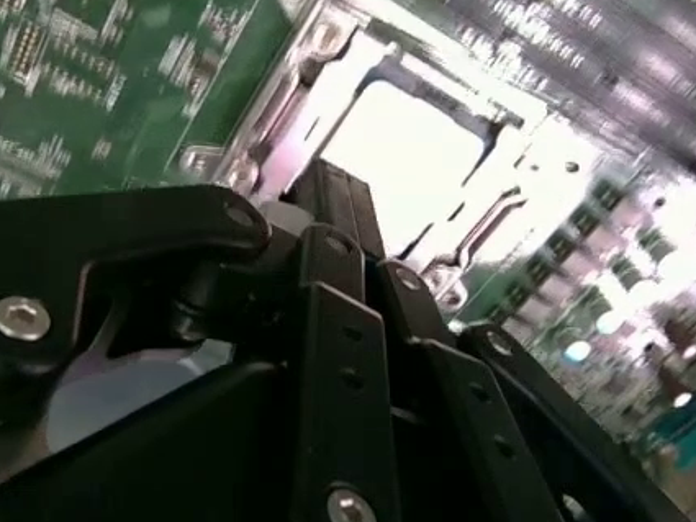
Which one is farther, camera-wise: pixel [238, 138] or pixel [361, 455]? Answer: pixel [238, 138]
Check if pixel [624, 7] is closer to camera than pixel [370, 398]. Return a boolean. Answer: false
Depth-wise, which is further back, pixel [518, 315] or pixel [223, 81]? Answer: pixel [518, 315]
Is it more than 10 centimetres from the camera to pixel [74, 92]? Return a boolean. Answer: true
